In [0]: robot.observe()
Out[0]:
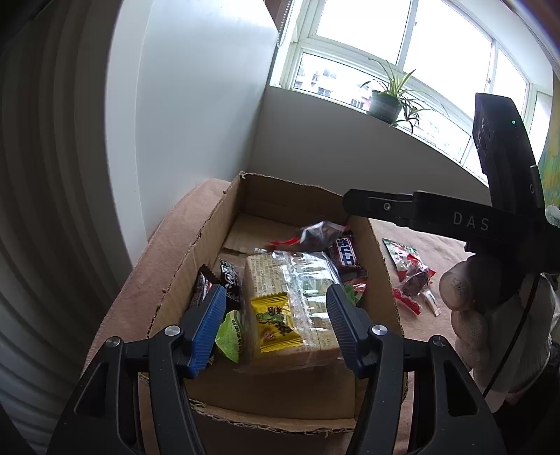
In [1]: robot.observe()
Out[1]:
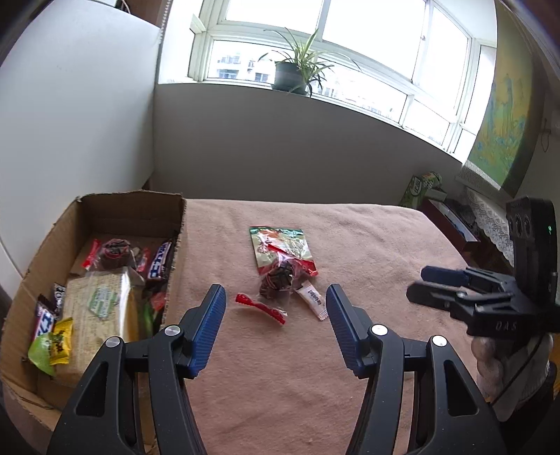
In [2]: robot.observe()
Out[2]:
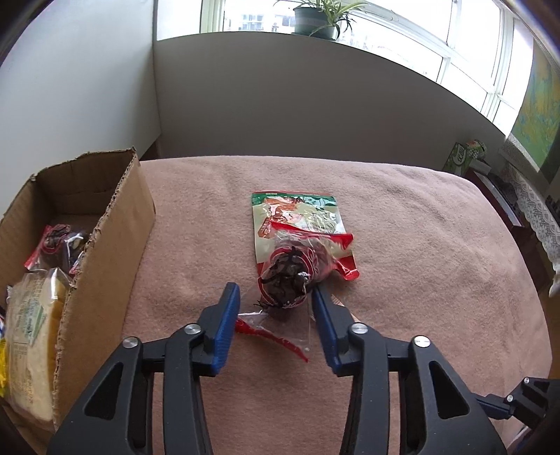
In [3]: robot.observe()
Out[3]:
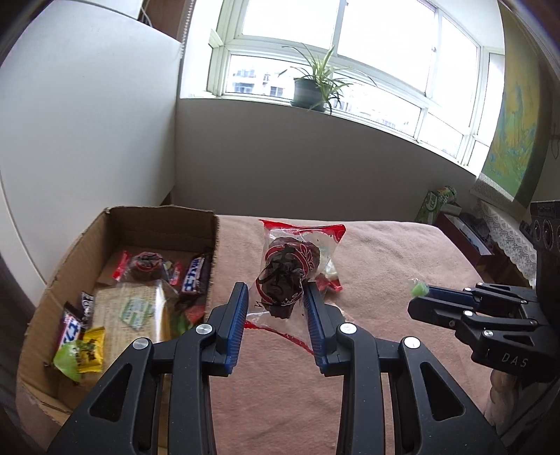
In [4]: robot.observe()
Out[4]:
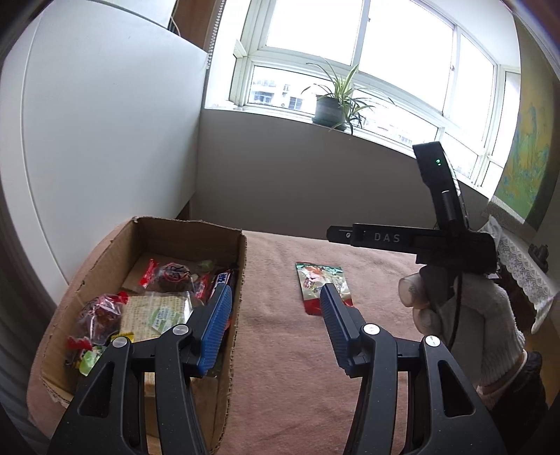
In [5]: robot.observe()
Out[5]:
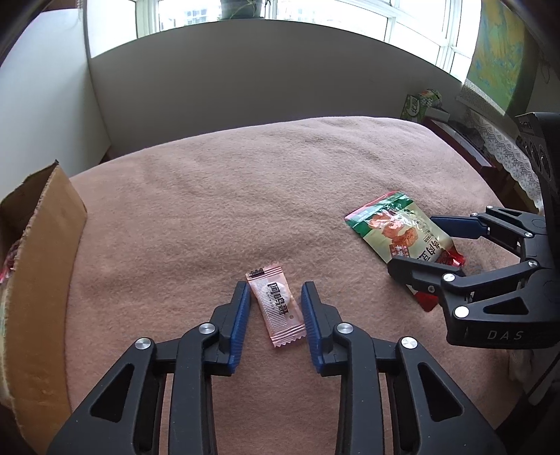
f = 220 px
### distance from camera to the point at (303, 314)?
0.110 m

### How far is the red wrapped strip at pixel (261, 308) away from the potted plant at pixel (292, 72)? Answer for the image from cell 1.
0.759 m

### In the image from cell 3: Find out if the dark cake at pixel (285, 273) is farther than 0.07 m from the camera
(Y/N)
Y

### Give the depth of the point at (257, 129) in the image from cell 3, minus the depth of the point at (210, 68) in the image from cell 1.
-0.389 m

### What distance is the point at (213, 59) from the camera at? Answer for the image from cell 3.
0.970 m

